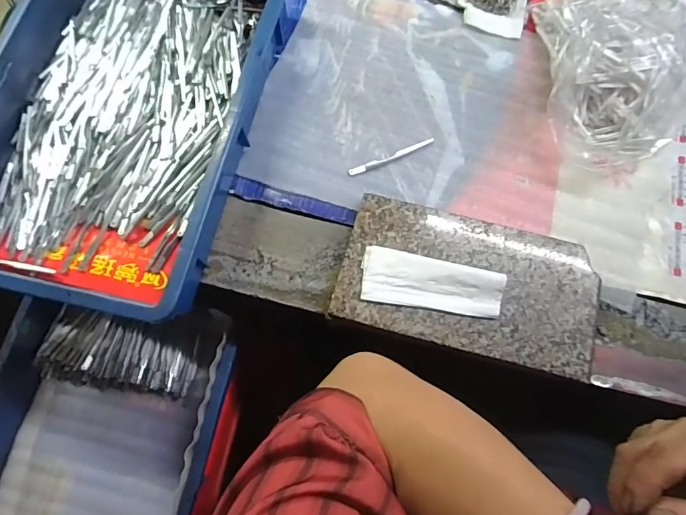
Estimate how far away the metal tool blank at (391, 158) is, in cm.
48.4
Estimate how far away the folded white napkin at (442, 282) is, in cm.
40.3
